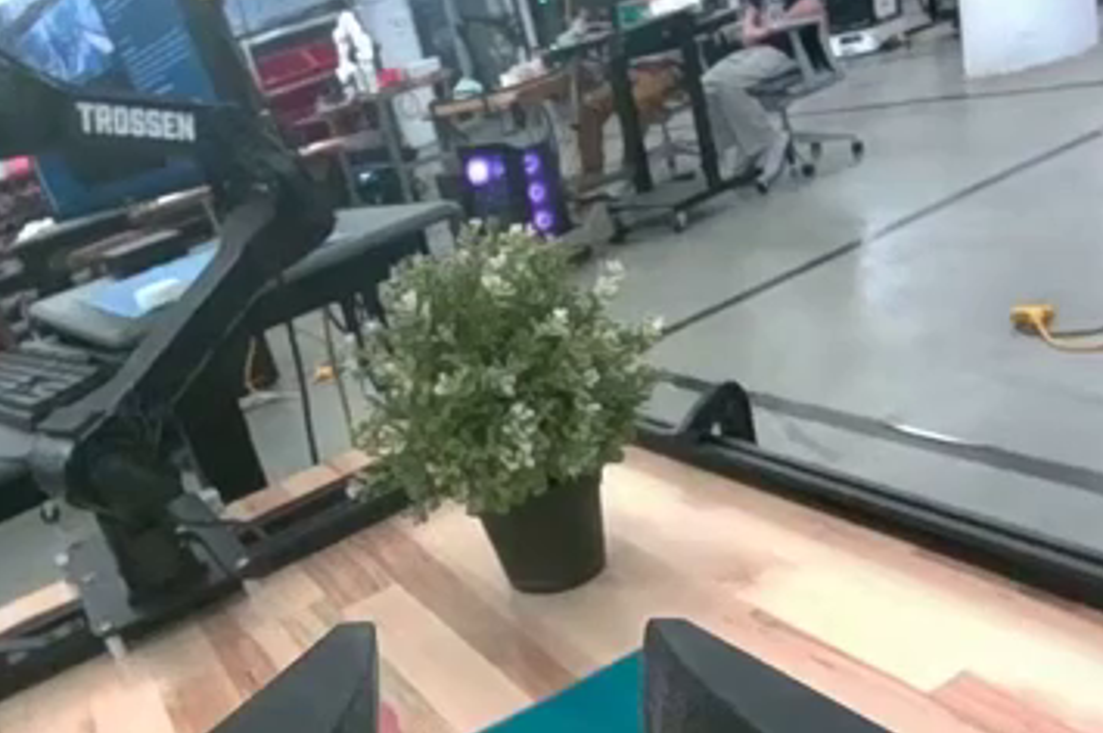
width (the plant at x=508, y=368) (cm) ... 15.9
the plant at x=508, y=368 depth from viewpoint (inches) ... 21.1
